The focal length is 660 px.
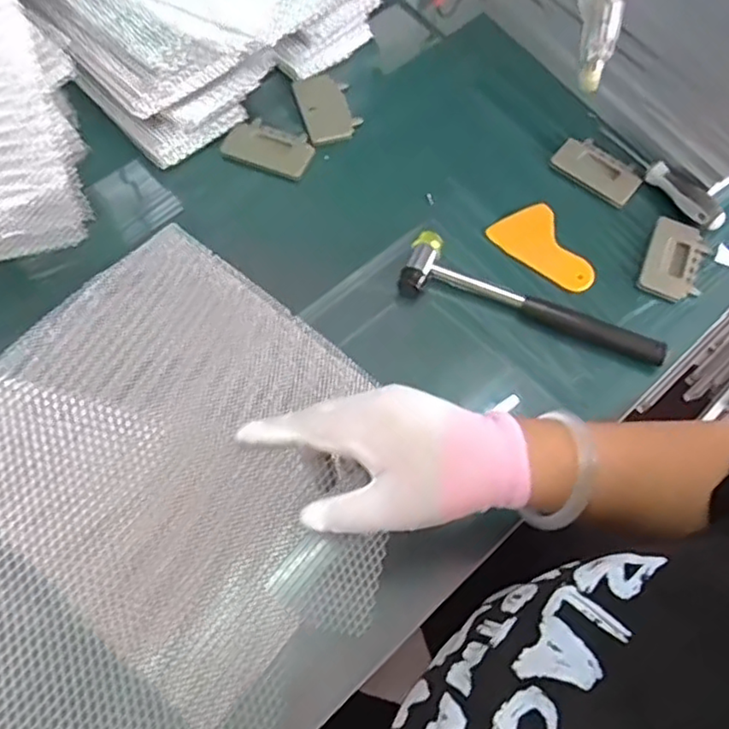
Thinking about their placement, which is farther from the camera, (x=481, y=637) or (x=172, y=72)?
(x=172, y=72)

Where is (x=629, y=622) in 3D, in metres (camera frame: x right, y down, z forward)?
(0.120, 0.117, 0.293)

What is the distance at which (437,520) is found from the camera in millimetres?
386

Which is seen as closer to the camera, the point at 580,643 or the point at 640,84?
the point at 580,643

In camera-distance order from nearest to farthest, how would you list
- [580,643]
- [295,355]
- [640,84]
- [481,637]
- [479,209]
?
[580,643]
[481,637]
[295,355]
[640,84]
[479,209]

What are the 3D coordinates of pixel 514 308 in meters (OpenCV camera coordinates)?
(0.136, -0.050, 0.594)

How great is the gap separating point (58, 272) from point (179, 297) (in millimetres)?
214

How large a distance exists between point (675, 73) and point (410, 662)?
64.5 cm

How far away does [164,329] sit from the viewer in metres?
0.569

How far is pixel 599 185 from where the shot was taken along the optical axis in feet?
2.132

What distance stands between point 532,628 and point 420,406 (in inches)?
5.55

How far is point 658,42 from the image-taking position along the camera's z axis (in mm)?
588

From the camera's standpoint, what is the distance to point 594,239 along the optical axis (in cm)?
81.1

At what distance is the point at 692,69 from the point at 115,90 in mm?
529

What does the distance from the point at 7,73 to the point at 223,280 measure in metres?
0.211

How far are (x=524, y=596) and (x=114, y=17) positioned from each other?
57.4 cm

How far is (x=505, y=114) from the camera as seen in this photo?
0.813 m

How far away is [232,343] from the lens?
560mm

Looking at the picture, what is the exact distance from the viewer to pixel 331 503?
392 mm

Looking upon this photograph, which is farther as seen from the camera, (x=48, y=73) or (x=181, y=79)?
(x=181, y=79)

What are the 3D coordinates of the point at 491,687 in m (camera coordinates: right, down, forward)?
(0.062, 0.156, 0.315)

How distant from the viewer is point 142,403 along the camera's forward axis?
53.7 centimetres

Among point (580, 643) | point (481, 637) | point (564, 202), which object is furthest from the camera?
point (564, 202)
